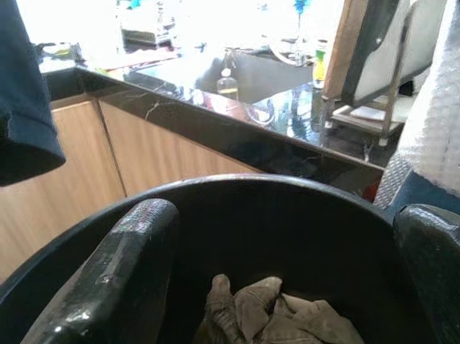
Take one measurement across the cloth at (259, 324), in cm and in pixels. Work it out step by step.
Actual size: about 15.7 cm
Edges: (200, 324), (352, 325)
Size in pixels = sqrt((352 - 200)^2 + (325 - 324)^2) = 152 px
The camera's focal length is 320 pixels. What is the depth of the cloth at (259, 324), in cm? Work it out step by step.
Depth = focal length * actual size / size in pixels = 320 * 15.7 / 152 = 33.1 cm
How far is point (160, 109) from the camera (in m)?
0.875
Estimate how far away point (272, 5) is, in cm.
111.0
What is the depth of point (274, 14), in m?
1.110
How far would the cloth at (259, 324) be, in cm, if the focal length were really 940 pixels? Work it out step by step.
Depth = focal length * actual size / size in pixels = 940 * 15.7 / 152 = 97.1 cm
